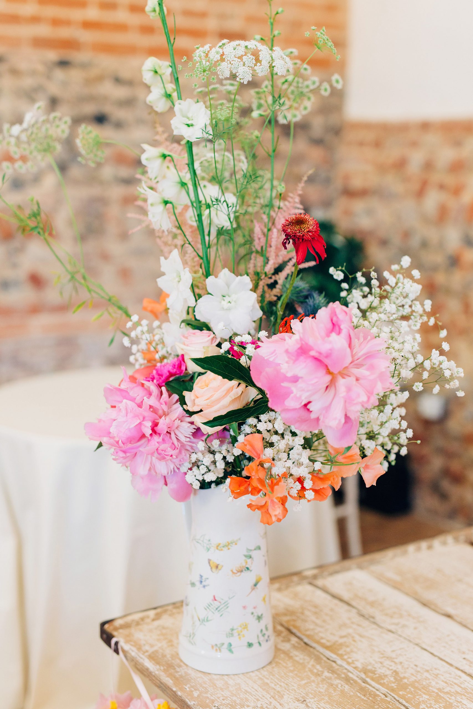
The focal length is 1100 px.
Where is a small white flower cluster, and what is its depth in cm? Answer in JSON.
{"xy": [401, 348], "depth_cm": 118.7}
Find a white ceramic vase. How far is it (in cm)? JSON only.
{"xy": [227, 588], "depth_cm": 121.8}
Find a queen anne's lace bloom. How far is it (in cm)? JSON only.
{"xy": [240, 60], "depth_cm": 112.5}
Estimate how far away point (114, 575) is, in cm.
182.4
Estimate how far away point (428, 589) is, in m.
1.429
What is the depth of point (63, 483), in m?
1.804
